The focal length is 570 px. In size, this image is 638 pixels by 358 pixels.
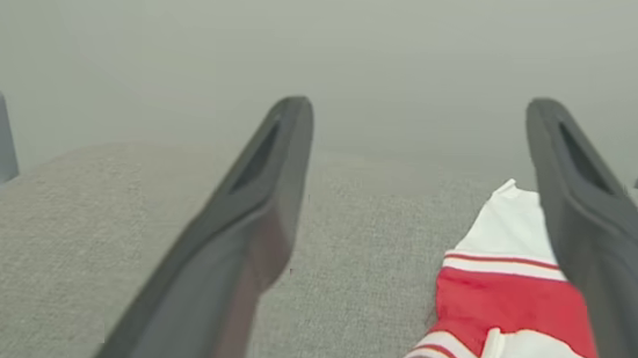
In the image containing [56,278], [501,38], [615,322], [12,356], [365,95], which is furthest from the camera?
[365,95]

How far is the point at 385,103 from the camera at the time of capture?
781 millimetres

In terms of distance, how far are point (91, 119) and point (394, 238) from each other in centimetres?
69.0

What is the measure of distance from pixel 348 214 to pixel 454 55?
38.0 cm

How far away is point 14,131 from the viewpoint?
1007 mm

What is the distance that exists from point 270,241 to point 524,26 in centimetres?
67.3

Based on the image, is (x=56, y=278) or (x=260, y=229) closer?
(x=260, y=229)

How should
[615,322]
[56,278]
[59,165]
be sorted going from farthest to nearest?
[59,165]
[56,278]
[615,322]

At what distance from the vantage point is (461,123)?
0.762 metres

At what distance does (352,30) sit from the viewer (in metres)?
0.744

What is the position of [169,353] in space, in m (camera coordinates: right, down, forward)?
(-0.015, 0.018, 0.068)

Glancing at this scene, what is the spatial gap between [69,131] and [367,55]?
19.67 inches

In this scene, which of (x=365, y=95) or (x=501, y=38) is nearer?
(x=501, y=38)

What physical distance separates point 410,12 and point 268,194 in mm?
670

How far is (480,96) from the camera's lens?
28.94 inches

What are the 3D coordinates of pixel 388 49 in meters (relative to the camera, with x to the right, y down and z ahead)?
(0.091, -0.172, 0.742)

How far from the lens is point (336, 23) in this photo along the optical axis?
745 millimetres

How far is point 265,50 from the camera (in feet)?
2.611

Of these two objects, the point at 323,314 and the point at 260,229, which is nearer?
the point at 260,229

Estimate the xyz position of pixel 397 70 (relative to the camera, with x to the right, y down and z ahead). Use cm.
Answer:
(10.4, -14.5, 75.2)

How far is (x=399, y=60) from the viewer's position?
0.744 meters

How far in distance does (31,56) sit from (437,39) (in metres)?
0.611

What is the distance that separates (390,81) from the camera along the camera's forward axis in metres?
0.763
